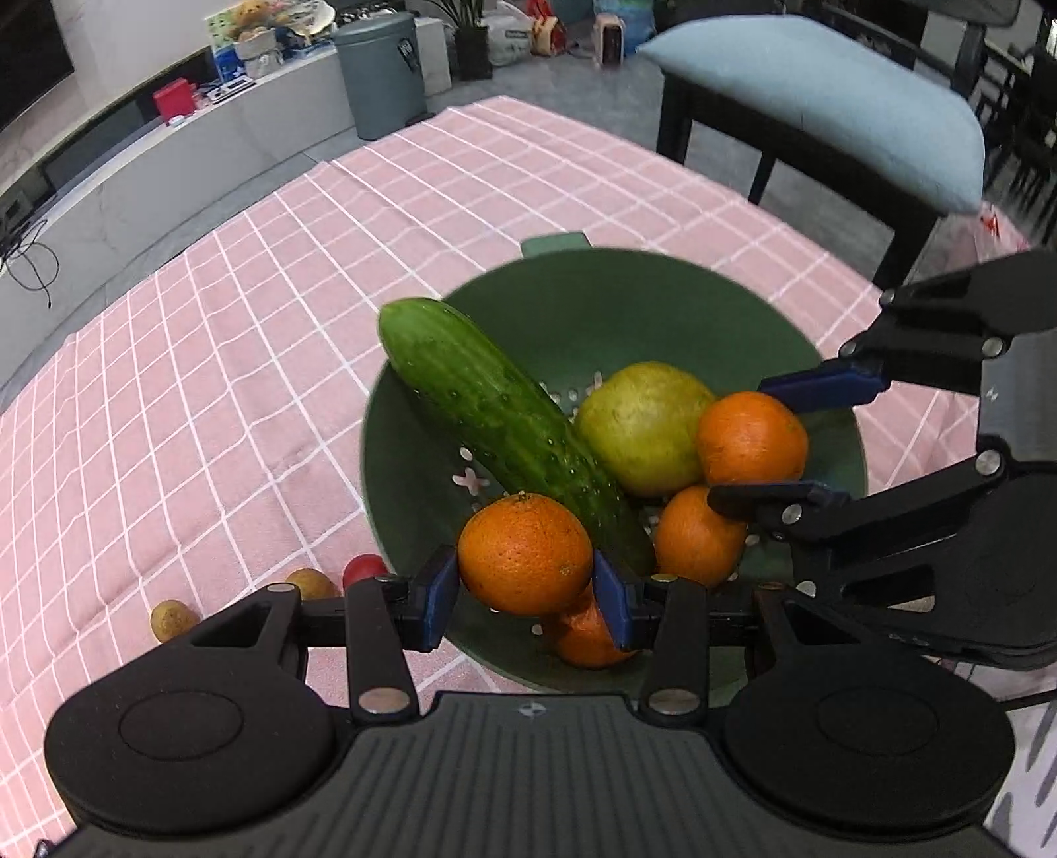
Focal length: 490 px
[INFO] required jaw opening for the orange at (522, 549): 40 mm
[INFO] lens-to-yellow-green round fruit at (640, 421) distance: 199 mm
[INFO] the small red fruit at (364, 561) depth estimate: 212 mm
